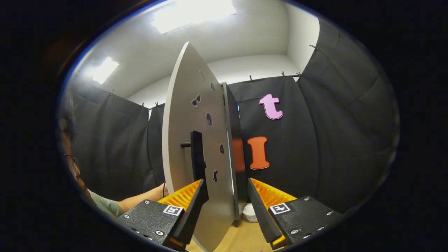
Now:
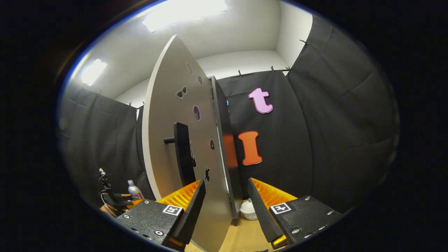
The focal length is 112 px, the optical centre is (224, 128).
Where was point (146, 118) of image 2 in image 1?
[166, 125]
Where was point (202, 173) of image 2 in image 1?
[211, 175]
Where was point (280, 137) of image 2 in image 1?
[288, 143]
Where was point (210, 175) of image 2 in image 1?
[218, 177]
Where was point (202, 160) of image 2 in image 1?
[212, 163]
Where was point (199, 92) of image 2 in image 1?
[212, 99]
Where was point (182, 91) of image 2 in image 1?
[197, 99]
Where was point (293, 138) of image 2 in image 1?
[300, 144]
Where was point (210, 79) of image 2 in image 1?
[221, 85]
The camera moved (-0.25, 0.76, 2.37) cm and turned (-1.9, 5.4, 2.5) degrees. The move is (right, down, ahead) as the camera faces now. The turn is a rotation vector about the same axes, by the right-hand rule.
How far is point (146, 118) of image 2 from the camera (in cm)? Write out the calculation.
In image 1: (166, 125)
Lens distortion: too large to triangulate
Estimated depth ≈ 11.0 cm
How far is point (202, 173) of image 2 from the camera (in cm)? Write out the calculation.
In image 1: (211, 175)
Lens distortion: too large to triangulate
Estimated depth ≈ 21.8 cm
